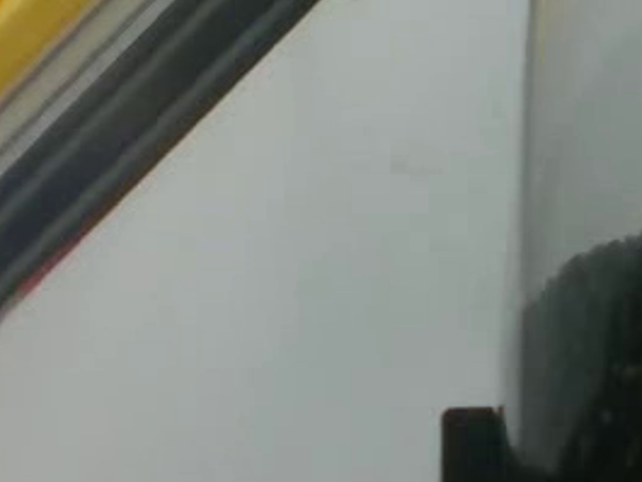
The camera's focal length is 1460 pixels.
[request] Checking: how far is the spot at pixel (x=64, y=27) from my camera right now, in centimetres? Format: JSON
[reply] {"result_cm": 79.8}
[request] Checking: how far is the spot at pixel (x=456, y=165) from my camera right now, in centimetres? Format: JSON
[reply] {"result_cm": 50.2}
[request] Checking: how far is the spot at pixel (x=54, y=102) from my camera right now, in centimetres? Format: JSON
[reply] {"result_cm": 77.6}
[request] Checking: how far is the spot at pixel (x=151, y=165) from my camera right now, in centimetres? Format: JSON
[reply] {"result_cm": 80.4}
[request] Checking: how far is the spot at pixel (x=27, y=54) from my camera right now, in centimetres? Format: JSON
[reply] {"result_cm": 80.5}
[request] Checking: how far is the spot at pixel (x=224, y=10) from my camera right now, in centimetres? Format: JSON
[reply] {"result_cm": 75.7}
